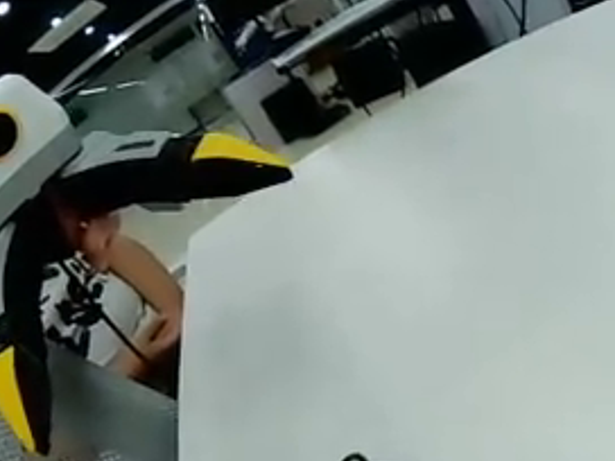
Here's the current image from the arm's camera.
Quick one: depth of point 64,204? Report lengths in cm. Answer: Roughly 24.5 cm from the viewpoint.
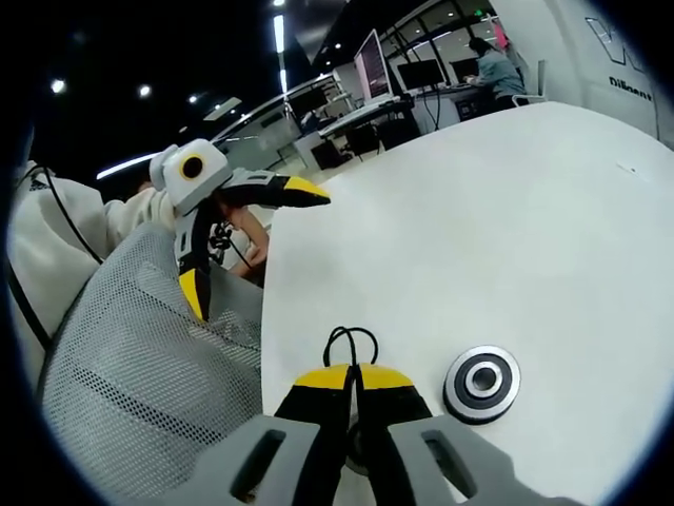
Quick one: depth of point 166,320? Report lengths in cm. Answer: Roughly 15.3 cm from the viewpoint.
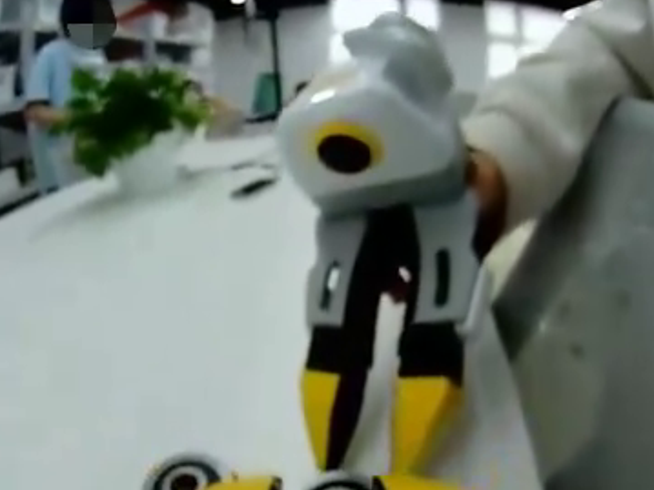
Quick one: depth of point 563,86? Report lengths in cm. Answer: Roughly 22.6 cm from the viewpoint.
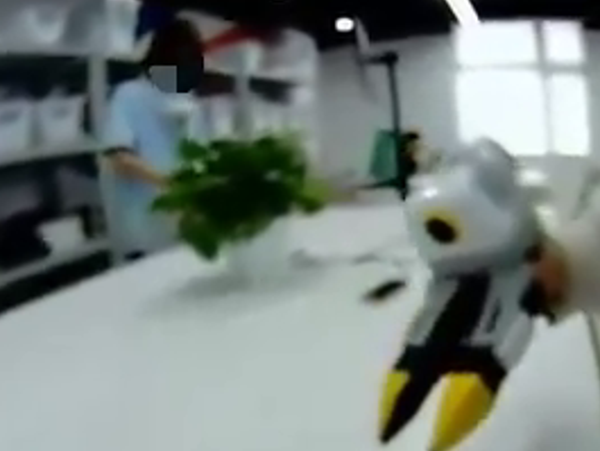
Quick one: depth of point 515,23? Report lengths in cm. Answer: Roughly 452.7 cm from the viewpoint.
